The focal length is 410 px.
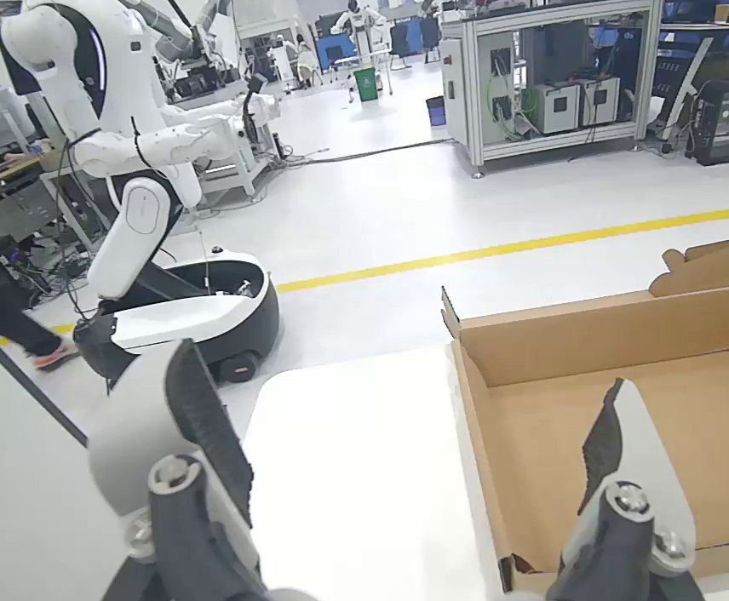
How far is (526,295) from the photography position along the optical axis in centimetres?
171.0

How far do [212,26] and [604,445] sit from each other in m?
5.144

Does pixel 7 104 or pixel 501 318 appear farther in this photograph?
pixel 7 104

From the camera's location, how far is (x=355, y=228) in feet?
8.840

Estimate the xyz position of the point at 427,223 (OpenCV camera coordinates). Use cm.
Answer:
(38.1, -46.1, 252.8)

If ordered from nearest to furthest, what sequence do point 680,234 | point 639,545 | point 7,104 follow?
point 639,545 → point 680,234 → point 7,104

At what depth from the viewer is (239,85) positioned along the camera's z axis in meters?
4.048

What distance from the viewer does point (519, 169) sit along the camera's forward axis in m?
2.916

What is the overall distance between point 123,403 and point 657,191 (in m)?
2.809

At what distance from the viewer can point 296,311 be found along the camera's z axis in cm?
202.8

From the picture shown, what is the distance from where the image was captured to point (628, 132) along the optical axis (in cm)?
279.7

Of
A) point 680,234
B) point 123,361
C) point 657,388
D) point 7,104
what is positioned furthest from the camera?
point 7,104

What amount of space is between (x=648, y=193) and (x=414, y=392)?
2485 mm

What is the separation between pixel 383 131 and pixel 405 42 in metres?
3.195

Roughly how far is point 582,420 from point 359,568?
22.8 centimetres

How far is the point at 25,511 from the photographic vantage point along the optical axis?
43.5 centimetres

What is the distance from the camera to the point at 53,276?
3064 millimetres

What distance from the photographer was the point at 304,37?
7218 millimetres

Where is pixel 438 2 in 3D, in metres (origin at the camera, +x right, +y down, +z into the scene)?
(0.771, -3.101, 4.549)

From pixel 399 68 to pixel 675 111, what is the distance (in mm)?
5405

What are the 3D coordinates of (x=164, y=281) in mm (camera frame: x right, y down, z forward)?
(-764, -70, 1643)

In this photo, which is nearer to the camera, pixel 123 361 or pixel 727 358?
pixel 727 358
